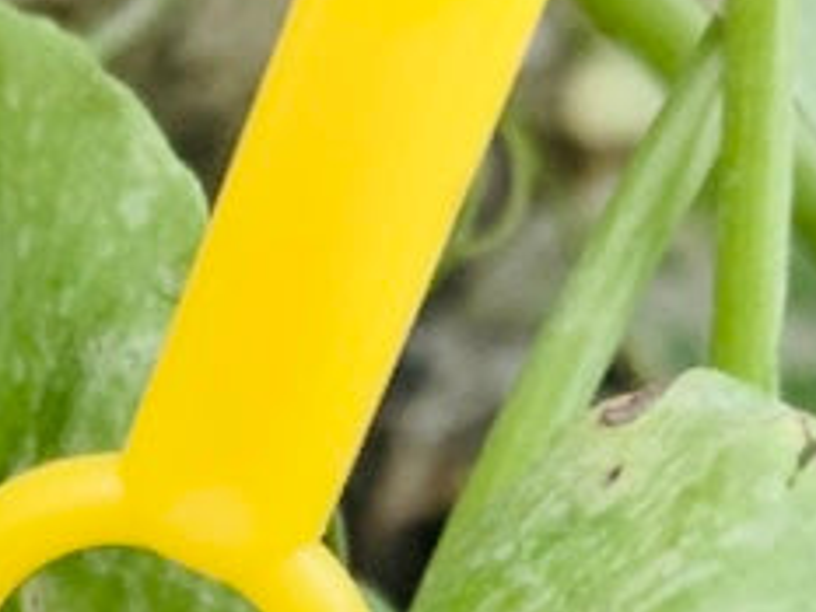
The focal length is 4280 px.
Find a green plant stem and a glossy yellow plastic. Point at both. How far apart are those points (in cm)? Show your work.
Green plant stem: at (604, 285), depth ≈ 22.9 cm
Glossy yellow plastic: at (239, 526), depth ≈ 19.6 cm
Difference across the image ≈ 2.7 cm
Depth difference = 22.9 - 19.6 = 3.3 cm
Distance = √(difference across the image² + depth difference²) = √(2.7² + 3.3²) = 4.3 cm
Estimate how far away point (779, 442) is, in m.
0.197
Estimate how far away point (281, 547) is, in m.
0.197
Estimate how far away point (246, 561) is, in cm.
19.7
